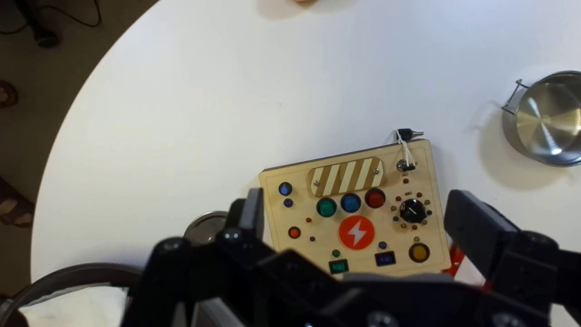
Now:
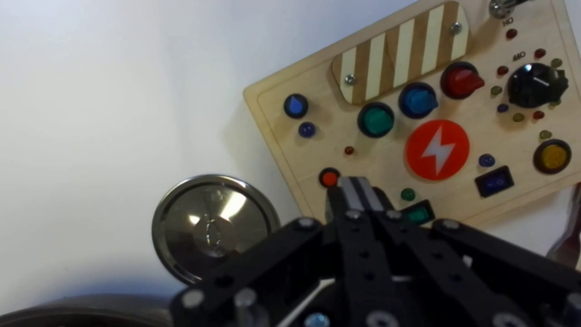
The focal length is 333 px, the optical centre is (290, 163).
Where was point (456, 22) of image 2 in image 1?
[377, 168]
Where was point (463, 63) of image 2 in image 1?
[378, 189]
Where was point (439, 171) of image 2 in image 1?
[355, 244]
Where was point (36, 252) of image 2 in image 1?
[107, 232]
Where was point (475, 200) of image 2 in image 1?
[373, 266]
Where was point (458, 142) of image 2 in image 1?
[368, 231]
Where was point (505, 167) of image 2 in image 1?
[392, 251]
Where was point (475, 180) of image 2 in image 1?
[375, 254]
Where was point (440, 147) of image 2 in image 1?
[358, 231]
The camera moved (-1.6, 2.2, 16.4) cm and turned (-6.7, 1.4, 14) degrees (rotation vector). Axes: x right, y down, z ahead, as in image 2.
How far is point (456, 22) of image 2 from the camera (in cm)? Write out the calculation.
Match in image 1: (377, 168)
Lens distortion: small
Corrected for the turn = (377, 168) rotated by (6.7, -1.4, -14) degrees = (363, 109)
Disparity in x = 363 - 456 = -93 px
Pixels from centre = 363 - 290 = 73 px
Depth = (focal length * move right - pixels from centre * move ahead) / disparity = (333 * (-1.6) - 73 * 16.4) / (-93) = (-532.8 - 1197.2) / (-93) = -1730 / (-93) = 18.6 cm
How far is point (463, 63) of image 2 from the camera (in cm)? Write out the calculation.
Match in image 1: (378, 189)
Lens distortion: small
Corrected for the turn = (378, 189) rotated by (6.7, -1.4, -14) degrees = (368, 129)
Disparity in x = 368 - 463 = -95 px
Pixels from centre = 368 - 290 = 78 px
Depth = (focal length * move right - pixels from centre * move ahead) / disparity = (333 * (-1.6) - 78 * 16.4) / (-95) = (-532.8 - 1279.2) / (-95) = -1812 / (-95) = 19.1 cm
